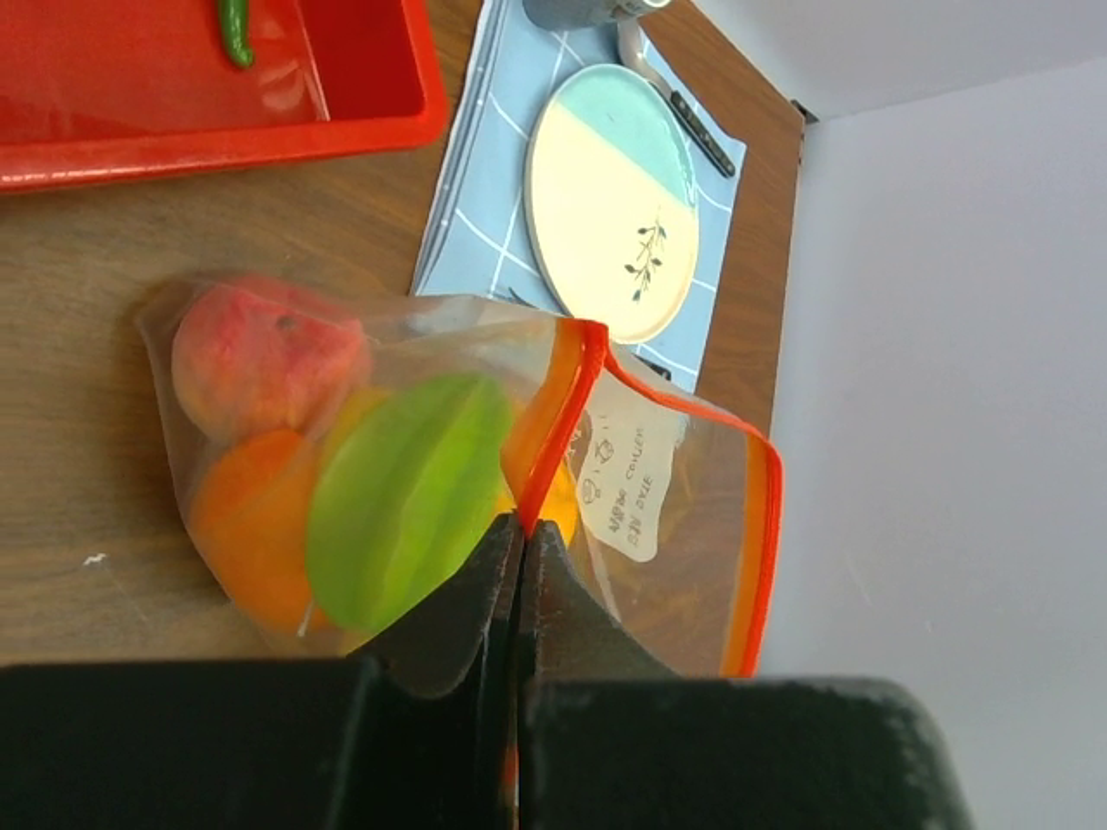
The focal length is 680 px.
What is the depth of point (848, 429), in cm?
77.0
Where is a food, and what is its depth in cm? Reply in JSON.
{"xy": [267, 358], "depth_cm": 24.0}
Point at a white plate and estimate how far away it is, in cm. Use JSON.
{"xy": [613, 220], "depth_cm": 52.0}
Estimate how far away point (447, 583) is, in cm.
10.1
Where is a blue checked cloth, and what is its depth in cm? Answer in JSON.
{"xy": [474, 251], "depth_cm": 42.9}
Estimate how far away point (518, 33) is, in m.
0.444
